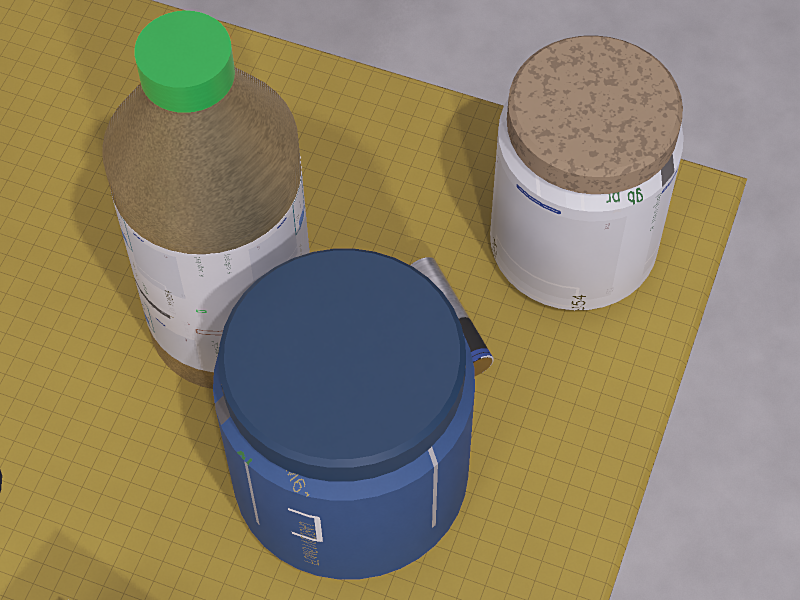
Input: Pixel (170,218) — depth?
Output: 55.7 cm
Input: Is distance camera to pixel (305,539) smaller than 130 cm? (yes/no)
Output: yes
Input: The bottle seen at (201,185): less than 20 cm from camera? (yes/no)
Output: no
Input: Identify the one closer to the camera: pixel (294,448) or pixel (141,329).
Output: pixel (294,448)
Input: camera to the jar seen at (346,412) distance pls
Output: 54.6 cm
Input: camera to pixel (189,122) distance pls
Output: 53.9 cm
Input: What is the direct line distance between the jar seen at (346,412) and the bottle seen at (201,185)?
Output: 8.7 cm
